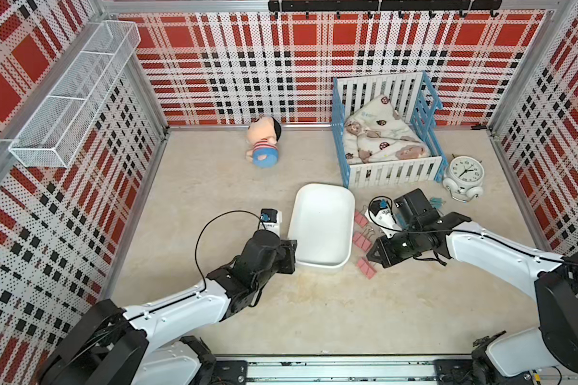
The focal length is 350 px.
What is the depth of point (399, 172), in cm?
104.5
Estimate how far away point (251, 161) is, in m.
1.104
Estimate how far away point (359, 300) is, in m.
0.863
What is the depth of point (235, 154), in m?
1.147
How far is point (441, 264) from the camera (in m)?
0.710
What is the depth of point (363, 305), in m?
0.855
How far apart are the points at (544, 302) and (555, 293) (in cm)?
2.4
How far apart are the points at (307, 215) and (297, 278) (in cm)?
18.1
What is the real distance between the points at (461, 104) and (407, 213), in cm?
65.6
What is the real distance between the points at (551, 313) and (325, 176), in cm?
72.3
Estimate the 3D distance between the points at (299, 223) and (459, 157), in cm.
52.6
